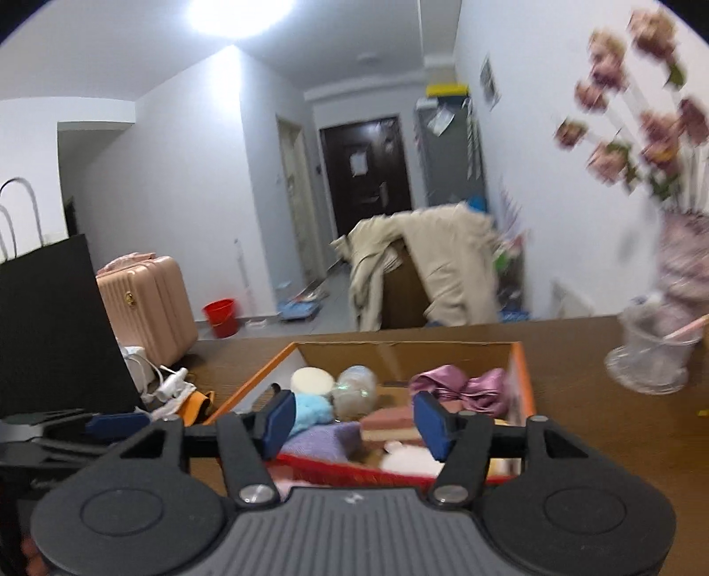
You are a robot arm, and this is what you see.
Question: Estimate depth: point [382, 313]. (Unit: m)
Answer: I'd estimate 1.18 metres.

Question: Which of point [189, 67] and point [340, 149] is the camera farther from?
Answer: It would be point [340, 149].

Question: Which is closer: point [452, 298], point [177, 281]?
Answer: It's point [177, 281].

